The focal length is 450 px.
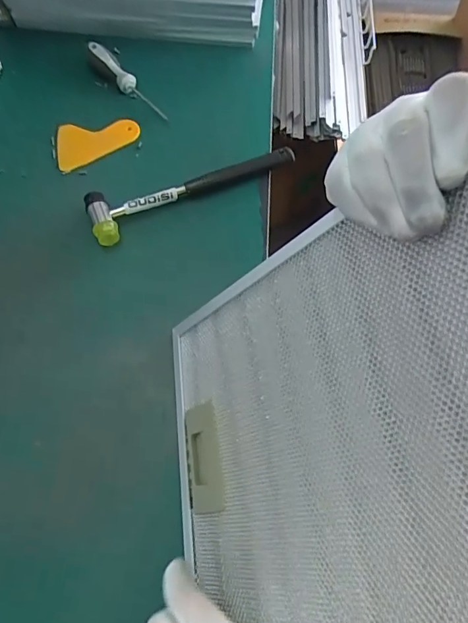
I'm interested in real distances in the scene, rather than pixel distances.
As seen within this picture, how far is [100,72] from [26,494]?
513mm

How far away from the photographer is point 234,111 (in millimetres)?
807

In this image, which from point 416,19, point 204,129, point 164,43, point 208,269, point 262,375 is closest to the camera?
point 262,375

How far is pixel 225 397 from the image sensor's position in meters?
0.371

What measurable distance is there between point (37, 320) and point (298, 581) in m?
0.346

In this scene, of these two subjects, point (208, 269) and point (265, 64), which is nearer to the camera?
point (208, 269)

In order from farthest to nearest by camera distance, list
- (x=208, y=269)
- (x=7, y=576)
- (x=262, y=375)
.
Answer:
(x=208, y=269) > (x=7, y=576) > (x=262, y=375)

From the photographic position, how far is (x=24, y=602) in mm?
387

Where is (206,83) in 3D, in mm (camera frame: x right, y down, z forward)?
(-44, -364, 712)

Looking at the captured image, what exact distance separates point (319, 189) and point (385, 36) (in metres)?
0.394

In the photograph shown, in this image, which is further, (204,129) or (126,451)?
(204,129)

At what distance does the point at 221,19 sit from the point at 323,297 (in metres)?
0.483

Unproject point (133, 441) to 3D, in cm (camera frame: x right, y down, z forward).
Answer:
(-9.7, 12.6, 43.2)

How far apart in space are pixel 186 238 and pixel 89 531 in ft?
1.045

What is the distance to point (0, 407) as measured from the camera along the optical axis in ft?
1.434

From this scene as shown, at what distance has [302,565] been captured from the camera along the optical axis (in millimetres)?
285

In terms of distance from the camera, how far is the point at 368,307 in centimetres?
26.5

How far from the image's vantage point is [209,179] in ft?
1.667

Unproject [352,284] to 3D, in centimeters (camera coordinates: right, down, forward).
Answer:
(7.3, -1.7, 27.6)

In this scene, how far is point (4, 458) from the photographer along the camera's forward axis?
1.405 ft

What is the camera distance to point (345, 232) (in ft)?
0.928

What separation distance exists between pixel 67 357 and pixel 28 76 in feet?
1.307

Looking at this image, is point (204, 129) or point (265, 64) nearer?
point (265, 64)
